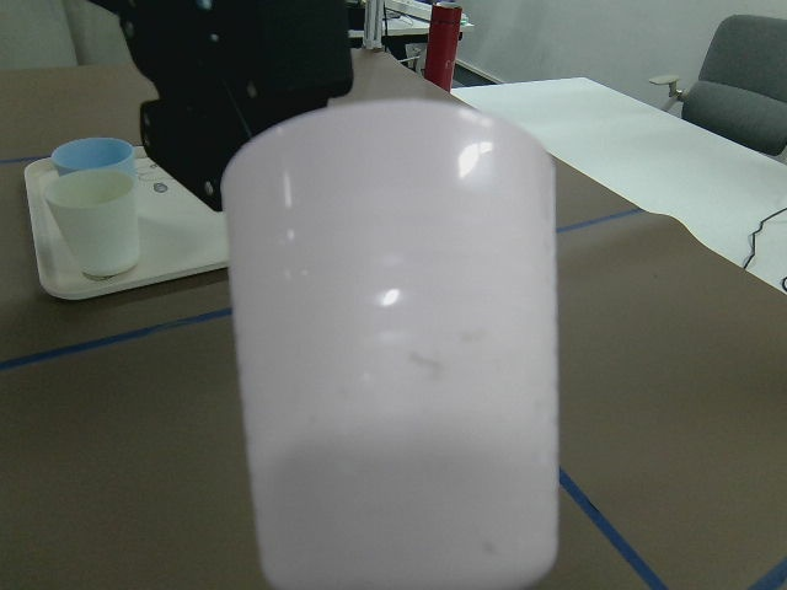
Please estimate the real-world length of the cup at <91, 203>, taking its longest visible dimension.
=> About 10.0 centimetres.
